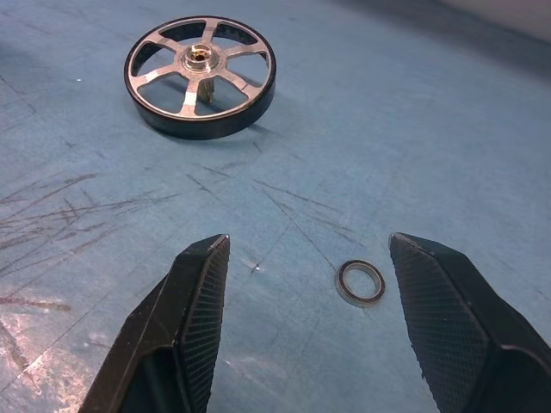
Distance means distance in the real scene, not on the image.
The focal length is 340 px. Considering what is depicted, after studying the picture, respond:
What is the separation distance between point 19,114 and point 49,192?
0.06 metres

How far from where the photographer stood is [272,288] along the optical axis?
0.14 meters

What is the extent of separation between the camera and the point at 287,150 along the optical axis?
0.19m

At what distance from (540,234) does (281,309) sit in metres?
0.16

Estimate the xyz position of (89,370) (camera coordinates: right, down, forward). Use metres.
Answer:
(-0.057, 0.052, 0.107)

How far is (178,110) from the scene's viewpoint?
203mm

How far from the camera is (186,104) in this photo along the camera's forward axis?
0.578 feet

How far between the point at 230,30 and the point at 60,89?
0.349 ft

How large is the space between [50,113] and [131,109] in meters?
0.04

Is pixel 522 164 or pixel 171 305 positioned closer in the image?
pixel 171 305

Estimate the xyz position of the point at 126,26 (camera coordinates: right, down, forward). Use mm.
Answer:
(-111, -140, 259)

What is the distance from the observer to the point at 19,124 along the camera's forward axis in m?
0.17

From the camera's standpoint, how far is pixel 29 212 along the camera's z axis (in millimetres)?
140

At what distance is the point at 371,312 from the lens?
13.6cm

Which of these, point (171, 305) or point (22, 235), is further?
point (22, 235)

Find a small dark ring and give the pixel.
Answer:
[360,280]

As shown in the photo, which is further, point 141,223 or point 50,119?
point 50,119

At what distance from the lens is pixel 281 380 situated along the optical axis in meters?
0.11
